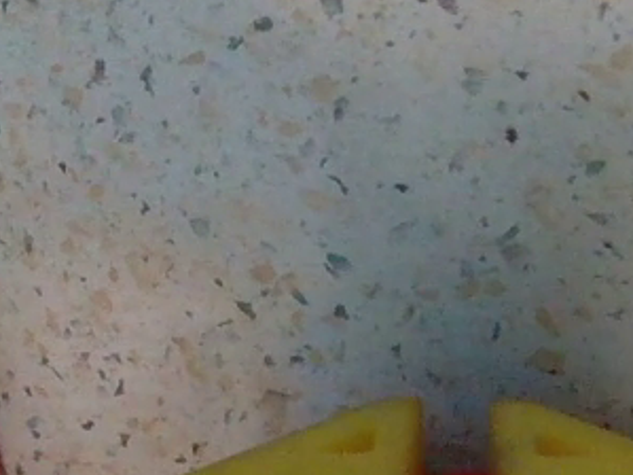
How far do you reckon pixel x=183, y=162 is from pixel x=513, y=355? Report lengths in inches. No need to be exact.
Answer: 2
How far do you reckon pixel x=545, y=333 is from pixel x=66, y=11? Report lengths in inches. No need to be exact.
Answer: 3
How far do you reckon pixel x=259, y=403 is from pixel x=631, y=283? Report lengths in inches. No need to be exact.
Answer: 2
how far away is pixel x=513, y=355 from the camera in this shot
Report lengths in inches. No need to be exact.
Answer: 4
